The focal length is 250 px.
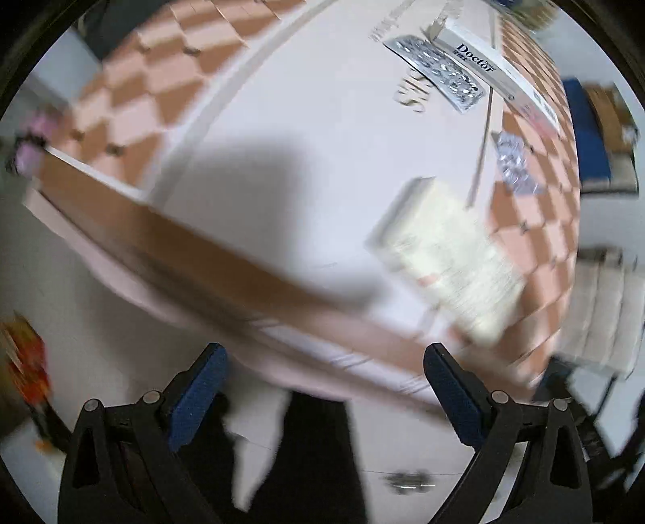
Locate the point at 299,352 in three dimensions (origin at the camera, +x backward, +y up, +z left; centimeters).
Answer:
(-18.2, -6.0, 1.9)

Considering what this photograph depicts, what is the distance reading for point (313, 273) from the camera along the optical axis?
178 mm

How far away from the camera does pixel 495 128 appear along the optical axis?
22.5 centimetres

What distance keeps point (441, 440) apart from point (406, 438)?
0.266 metres

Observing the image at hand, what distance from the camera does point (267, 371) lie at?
180mm

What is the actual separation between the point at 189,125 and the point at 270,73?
0.088m

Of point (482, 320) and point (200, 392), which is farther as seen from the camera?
point (482, 320)

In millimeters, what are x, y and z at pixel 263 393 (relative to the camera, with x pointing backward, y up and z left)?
(-809, -431, 219)

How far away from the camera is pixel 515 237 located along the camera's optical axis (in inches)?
8.83

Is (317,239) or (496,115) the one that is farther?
(496,115)

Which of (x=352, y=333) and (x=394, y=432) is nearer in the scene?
(x=352, y=333)

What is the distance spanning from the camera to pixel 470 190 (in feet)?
0.687

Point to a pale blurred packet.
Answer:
(448,258)

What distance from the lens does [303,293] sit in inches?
6.97

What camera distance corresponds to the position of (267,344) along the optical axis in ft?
0.581

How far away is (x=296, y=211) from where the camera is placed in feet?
0.576

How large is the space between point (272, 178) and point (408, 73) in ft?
0.674

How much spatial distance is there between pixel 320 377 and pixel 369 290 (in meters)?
0.080
